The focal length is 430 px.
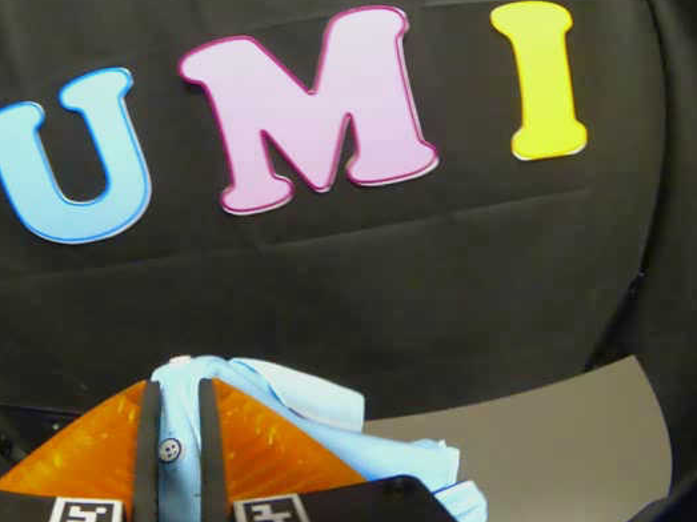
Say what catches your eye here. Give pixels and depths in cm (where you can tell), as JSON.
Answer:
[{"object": "small square black-and-white marker", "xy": [84, 516]}, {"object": "booth wall", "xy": [249, 298], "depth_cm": 74.6}]

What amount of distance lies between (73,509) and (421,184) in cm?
68.0

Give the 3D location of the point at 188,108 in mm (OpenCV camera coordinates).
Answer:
(-230, -263, 572)

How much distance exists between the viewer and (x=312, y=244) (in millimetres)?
710

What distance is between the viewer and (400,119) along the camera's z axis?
631mm

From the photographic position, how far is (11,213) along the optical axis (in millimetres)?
603

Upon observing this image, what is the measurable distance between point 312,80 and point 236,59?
0.119m

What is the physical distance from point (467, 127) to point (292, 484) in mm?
670

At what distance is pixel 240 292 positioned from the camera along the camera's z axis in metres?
0.737

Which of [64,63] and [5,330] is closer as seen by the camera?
[64,63]

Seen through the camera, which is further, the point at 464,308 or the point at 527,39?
the point at 464,308

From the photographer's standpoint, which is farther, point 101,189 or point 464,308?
point 464,308

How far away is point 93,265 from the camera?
0.676 m

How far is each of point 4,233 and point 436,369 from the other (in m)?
0.935

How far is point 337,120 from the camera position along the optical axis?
2.030 feet

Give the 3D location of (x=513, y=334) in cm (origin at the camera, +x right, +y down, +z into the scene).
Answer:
(37.6, 19.0, 87.3)

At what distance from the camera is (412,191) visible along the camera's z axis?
0.692m

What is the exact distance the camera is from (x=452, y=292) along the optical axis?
0.796 m
